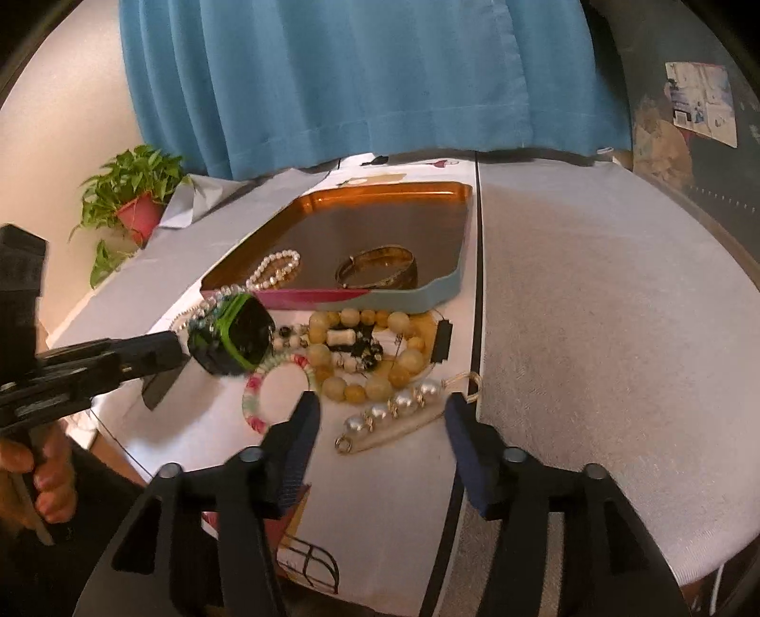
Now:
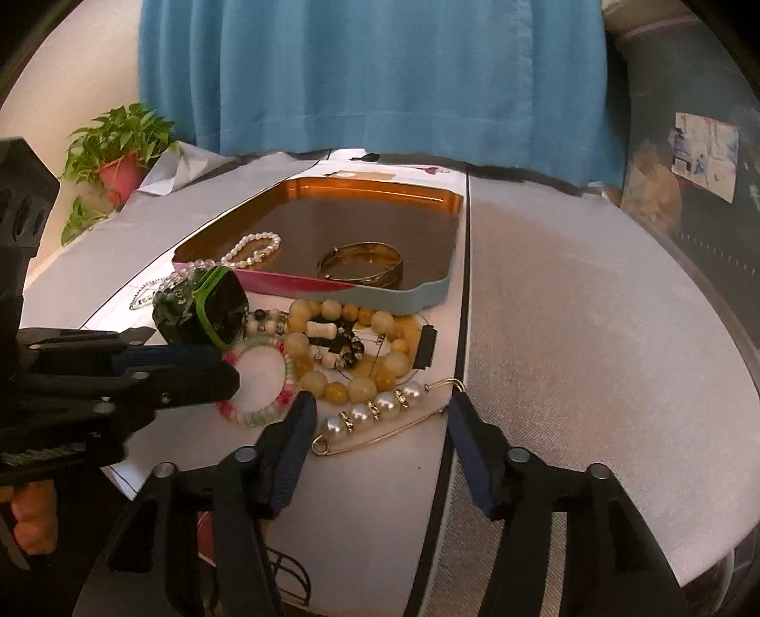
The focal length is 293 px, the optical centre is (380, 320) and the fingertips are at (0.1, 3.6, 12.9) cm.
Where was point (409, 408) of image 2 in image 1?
[427, 404]
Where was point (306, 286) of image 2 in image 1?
[325, 298]
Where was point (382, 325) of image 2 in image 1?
[398, 325]
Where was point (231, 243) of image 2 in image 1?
[254, 265]
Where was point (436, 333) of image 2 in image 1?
[451, 327]
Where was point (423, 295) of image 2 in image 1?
[435, 291]
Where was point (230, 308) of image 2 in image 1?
[259, 327]
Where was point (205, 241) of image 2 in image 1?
[230, 266]
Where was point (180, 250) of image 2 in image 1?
[207, 278]
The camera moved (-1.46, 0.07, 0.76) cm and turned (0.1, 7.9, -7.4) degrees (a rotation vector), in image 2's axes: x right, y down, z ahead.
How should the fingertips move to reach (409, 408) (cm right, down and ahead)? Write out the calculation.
In image 1: (427, 404)
Lens distortion: small
Without the rotation = (427, 404) rotated by (-0.1, -7.9, 7.4) degrees = (375, 406)
Shift in x = 375 - 409 = -34 px
Pixels from centre = 375 - 380 = -5 px
Depth = (focal length · move right - pixels from centre · move ahead) / shift = (293 · (-1.46) - (-5) · 0.76) / (-34) = (-427.78 - (-3.8)) / (-34) = -423.98 / (-34) = 12.5 cm
Right of the camera ≈ 1.3 cm
Down from the camera ≈ 3.9 cm
From the fingertips = (right, down, depth) - fingertips = (1.3, 3.9, 12.5) - (0.1, 3.6, 12.9) = (1.2, 0.3, -0.4) cm
Between the fingers? yes
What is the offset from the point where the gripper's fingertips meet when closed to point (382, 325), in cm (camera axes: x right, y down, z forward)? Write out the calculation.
In image 1: (398, 325)
Lens distortion: small
Without the rotation = (398, 325) rotated by (-0.1, -7.9, 7.4) degrees = (357, 325)
Shift in x = 357 - 382 = -25 px
Pixels from centre = 357 - 380 = -23 px
Depth = (focal length · move right - pixels from centre · move ahead) / shift = (293 · (-1.46) - (-23) · 0.76) / (-25) = (-427.78 - (-17.48)) / (-25) = -410.3 / (-25) = 16.4 cm
Right of the camera = (x - centre x) · depth / focal length = (382 - 380) · 16.4 / 293 = 0.1 cm
Down from the camera = (y - centre y) · depth / focal length = (325 - 320) · 16.4 / 293 = 0.3 cm
From the fingertips = (right, down, depth) - fingertips = (0.1, 0.3, 16.4) - (0.1, 3.6, 12.9) = (0.0, -3.3, 3.5) cm
Between the fingers? no
